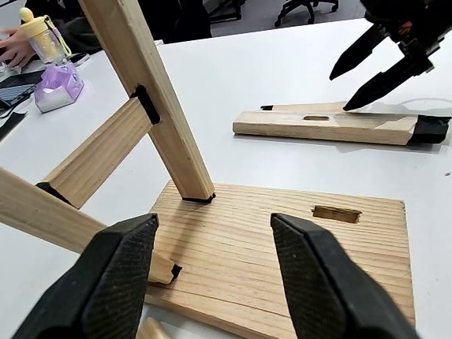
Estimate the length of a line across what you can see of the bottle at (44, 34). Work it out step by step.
Physical size ≈ 8.2 cm
Opposite edges: (31, 43), (55, 28)
Size in the image = √((55 − 31)² + (43 − 28)²) = 28 px
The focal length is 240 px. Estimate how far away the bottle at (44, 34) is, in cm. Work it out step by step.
Distance from the camera = focal length × physical size ÷ size in the image = 240 × 8.2 ÷ 28 = 70.3 cm
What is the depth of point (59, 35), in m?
0.712
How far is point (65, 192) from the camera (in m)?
0.137
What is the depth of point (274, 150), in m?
0.322
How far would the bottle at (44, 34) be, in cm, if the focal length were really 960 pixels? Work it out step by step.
Distance from the camera = focal length × physical size ÷ size in the image = 960 × 8.2 ÷ 28 = 281.1 cm
